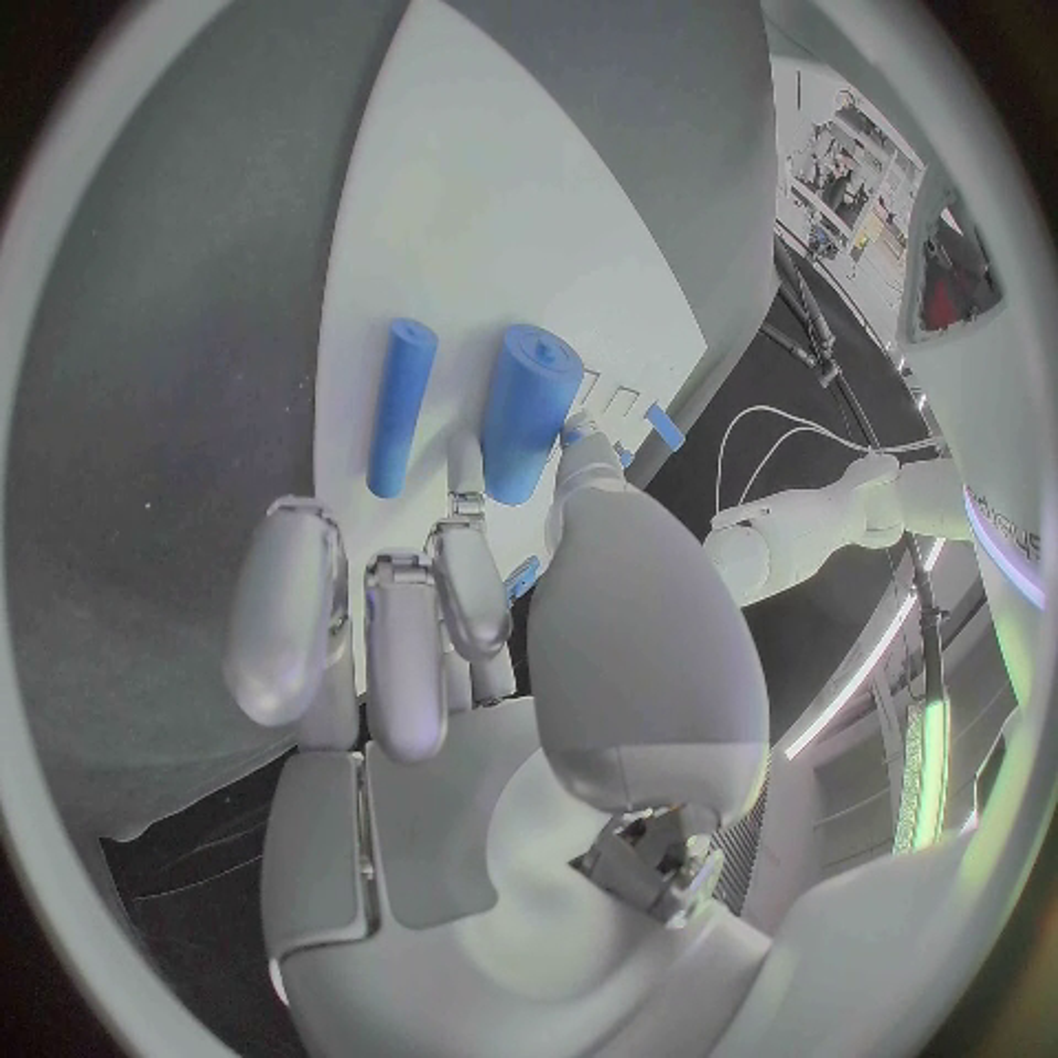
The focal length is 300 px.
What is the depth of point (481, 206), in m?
0.063
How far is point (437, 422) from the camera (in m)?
0.112
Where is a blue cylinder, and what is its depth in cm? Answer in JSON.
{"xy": [413, 347], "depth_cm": 7.0}
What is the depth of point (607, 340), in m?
0.150
